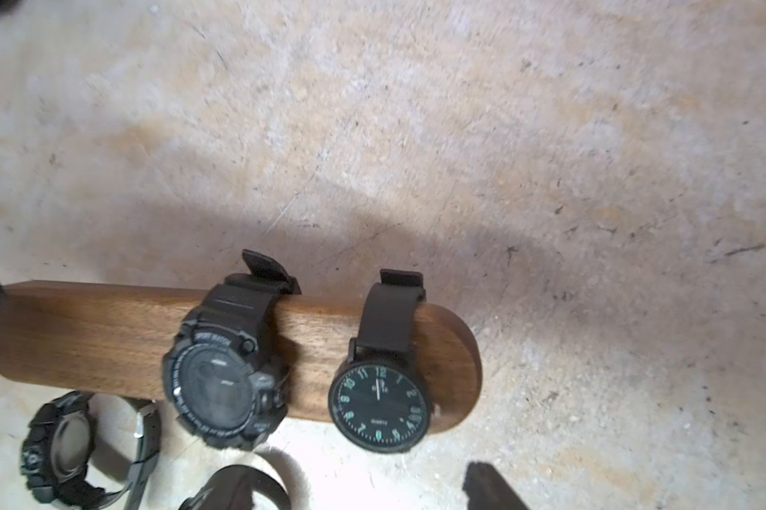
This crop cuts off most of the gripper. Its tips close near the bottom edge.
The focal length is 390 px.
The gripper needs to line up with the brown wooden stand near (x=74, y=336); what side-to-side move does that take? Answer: left 13.8 cm
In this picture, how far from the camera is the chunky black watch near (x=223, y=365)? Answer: 15.7 cm
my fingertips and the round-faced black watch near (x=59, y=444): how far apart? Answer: 23.9 cm
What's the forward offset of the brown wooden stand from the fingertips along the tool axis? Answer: 9.6 cm
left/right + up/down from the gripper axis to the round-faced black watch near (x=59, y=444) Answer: left 18.4 cm, down 10.7 cm
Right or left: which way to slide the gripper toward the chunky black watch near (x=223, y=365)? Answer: left
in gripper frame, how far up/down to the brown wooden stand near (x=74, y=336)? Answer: down 2.3 cm
